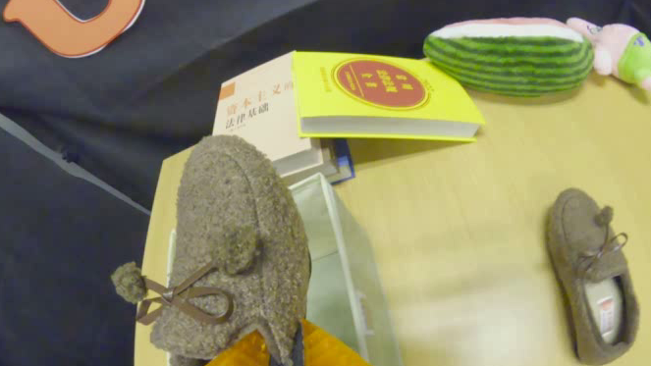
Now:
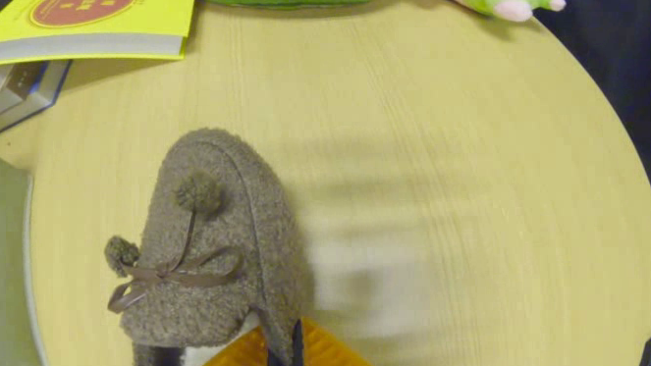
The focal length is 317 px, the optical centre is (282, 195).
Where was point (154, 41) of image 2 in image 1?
[466, 127]
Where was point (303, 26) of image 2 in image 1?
[542, 111]
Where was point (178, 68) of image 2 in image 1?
[481, 148]
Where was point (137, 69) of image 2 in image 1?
[441, 147]
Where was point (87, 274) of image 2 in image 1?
[483, 309]
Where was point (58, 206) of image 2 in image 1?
[431, 265]
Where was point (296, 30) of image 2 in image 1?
[540, 116]
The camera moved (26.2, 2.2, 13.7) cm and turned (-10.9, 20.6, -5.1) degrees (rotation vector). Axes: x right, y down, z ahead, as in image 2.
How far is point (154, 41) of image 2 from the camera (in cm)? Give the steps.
Match in image 1: (466, 127)
Lens distortion: too large to triangulate
Depth: about 28.4 cm
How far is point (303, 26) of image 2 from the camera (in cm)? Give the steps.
Match in image 1: (542, 111)
Lens distortion: too large to triangulate
Depth: about 31.4 cm
